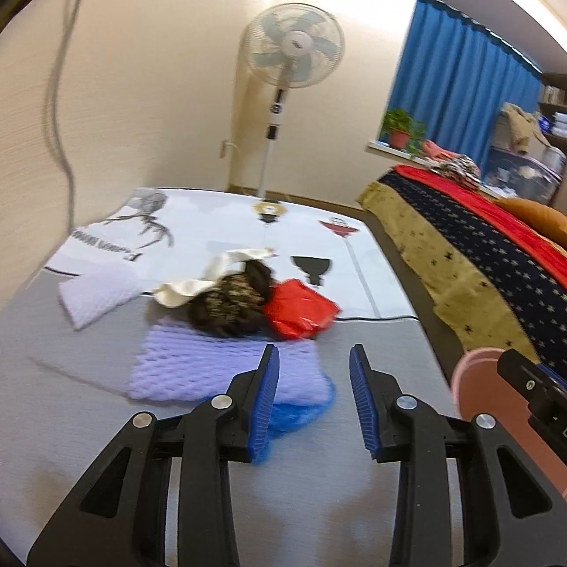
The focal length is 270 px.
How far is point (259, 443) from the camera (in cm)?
7.1
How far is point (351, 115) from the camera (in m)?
1.27
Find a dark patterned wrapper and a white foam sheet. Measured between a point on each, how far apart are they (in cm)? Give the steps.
Dark patterned wrapper: at (227, 305), depth ≈ 21.5 cm
White foam sheet: at (97, 294), depth ≈ 19.7 cm
Offset in the image plane ≈ 13.9 cm
Depth offset = 21.5 − 19.7 = 1.8 cm
Distance = √(offset in the image plane² + depth offset²) = √(13.9² + 1.8²) = 14.0 cm
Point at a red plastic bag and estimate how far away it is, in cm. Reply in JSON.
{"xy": [299, 315], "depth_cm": 23.8}
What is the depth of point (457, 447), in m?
0.06
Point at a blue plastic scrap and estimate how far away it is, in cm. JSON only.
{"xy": [302, 410], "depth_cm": 16.3}
